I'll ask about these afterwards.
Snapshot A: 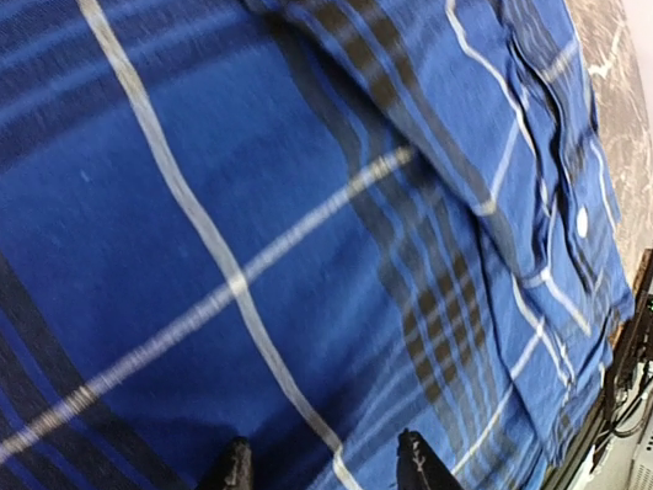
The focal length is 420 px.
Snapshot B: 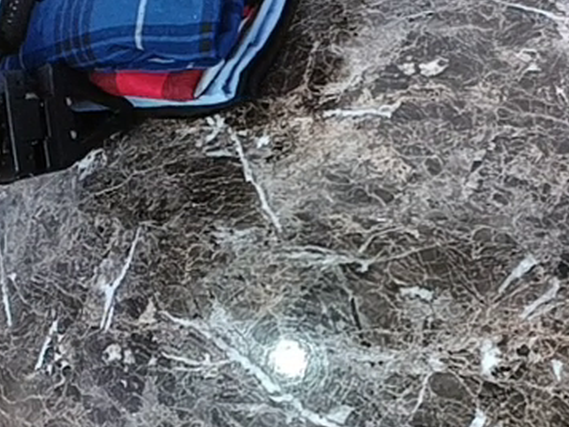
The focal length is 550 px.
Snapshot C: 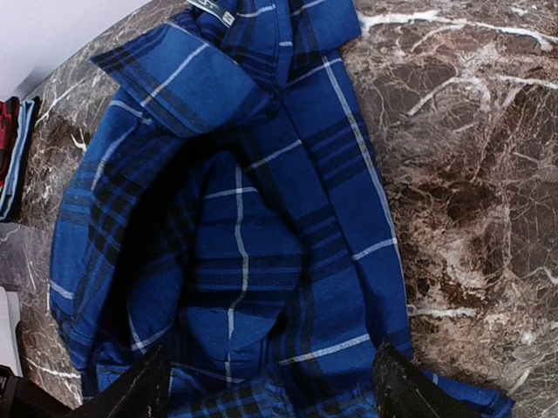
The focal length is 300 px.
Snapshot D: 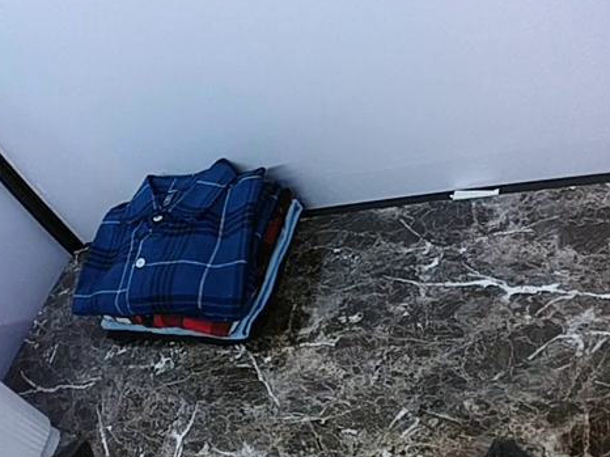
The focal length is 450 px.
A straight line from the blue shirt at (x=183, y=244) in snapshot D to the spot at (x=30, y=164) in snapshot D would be 467 mm long.
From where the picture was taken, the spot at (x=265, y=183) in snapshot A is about 91 mm away.
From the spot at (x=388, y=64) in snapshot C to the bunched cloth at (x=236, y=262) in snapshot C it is 159 mm.
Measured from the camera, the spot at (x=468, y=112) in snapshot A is 116 mm away.
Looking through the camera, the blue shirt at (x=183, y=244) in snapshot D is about 528 mm away.
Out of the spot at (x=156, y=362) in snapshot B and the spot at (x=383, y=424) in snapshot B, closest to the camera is the spot at (x=383, y=424) in snapshot B.
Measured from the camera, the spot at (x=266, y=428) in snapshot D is 429 mm away.
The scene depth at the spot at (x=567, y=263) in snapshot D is 418 mm.
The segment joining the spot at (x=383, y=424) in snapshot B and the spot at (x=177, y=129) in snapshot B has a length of 239 mm.
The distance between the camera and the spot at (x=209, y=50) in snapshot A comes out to 81 mm.
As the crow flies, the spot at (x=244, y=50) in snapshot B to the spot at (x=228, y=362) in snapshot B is 181 mm.
